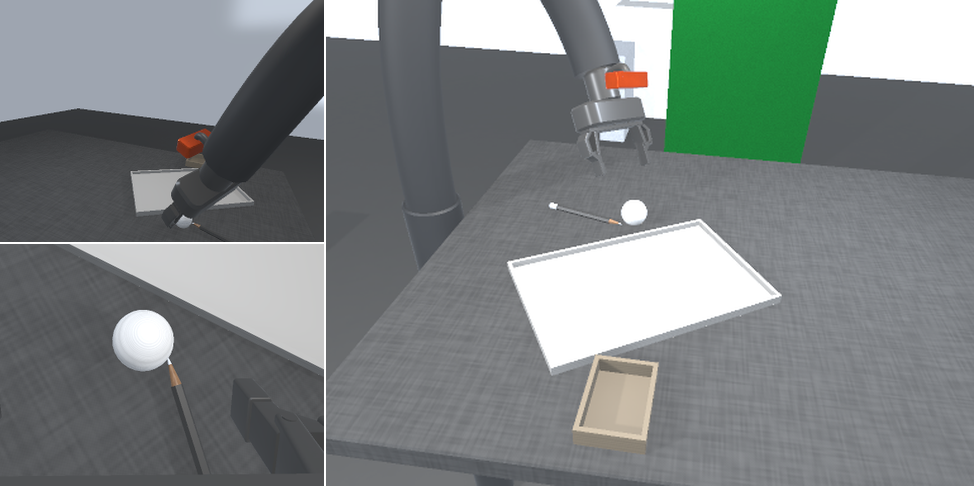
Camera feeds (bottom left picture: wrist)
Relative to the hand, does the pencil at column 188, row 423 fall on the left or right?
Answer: right
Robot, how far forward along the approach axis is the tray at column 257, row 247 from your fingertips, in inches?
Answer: 5.8 in
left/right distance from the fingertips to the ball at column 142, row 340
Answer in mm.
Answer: right by 12 mm
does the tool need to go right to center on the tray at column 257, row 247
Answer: yes
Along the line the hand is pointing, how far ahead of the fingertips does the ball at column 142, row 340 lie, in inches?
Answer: 2.0 in
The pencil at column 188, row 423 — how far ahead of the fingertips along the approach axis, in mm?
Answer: 58 mm
